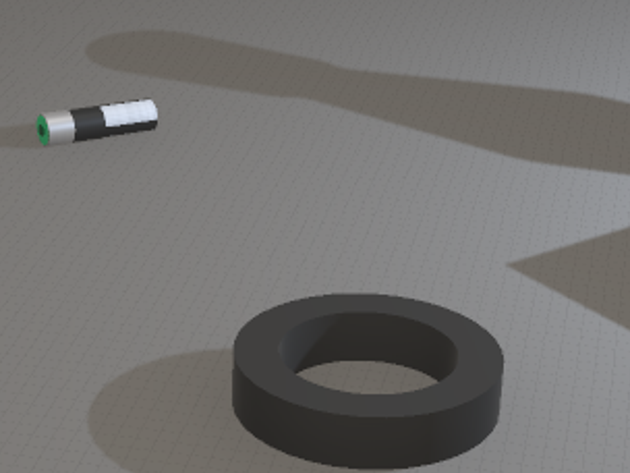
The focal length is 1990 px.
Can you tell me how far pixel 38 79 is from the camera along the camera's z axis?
1.200 meters

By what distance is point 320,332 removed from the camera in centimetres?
86.9

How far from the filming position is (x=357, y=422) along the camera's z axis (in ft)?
2.579

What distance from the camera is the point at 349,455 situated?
0.793m

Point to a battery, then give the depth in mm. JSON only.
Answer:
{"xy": [96, 123], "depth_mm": 1103}

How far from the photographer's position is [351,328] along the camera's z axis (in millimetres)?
874
